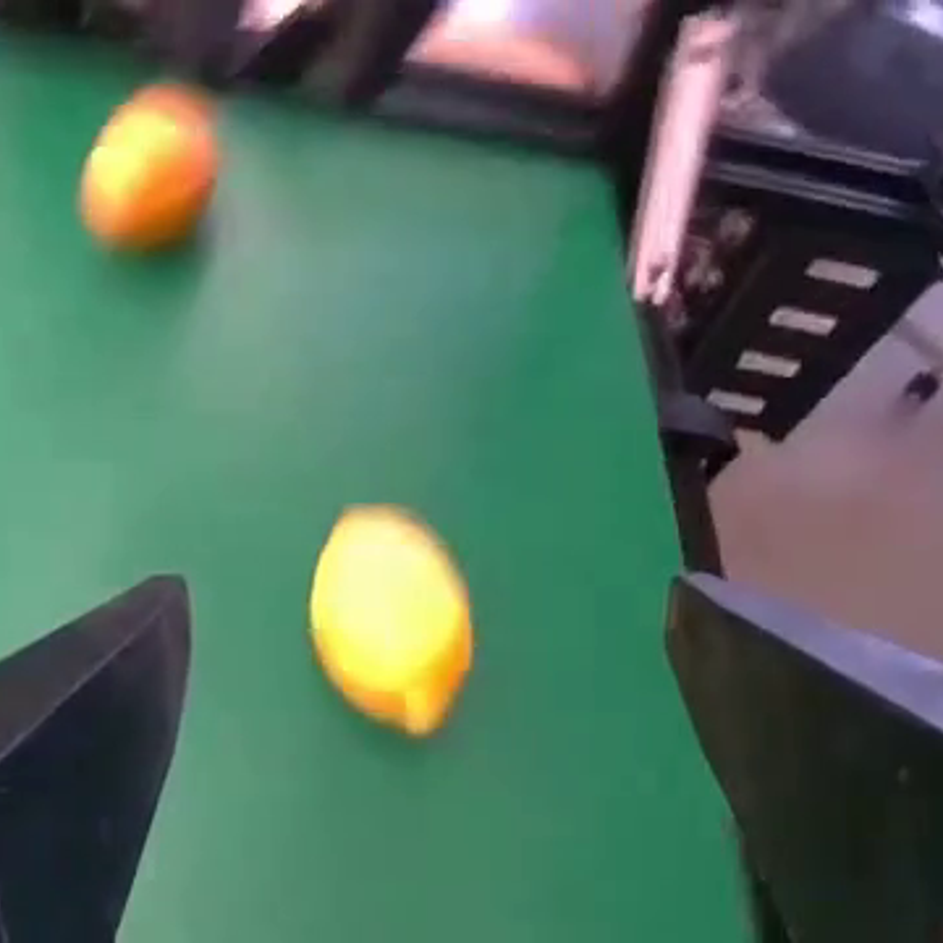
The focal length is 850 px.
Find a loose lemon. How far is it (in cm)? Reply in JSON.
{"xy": [388, 622], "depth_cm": 26.5}
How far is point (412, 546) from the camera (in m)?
0.277
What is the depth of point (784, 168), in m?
0.488
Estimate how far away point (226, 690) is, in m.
0.281
